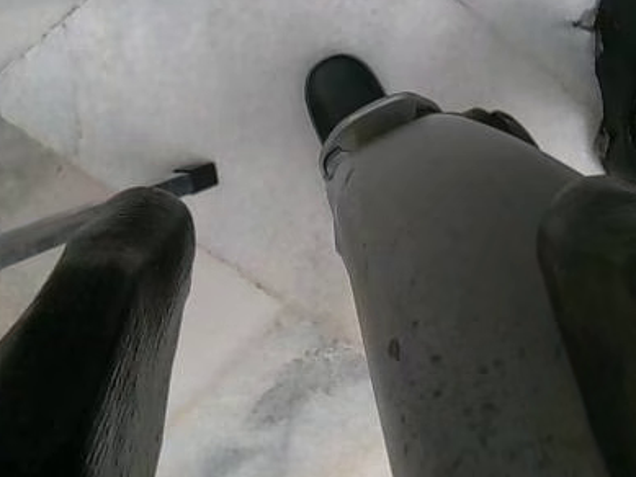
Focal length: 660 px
Give the depth of the point at x=231, y=312 relative to the camera. Give it in metres. Number only.
Answer:
0.63
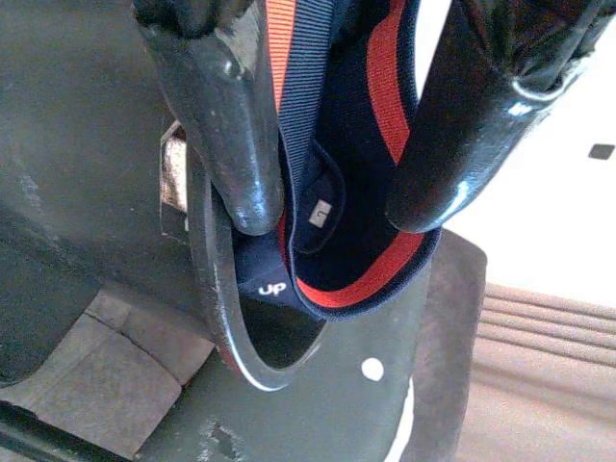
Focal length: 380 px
Give the depth of the point at x=475, y=168 relative to the camera. Give it in metres. Number only.
Answer:
0.07
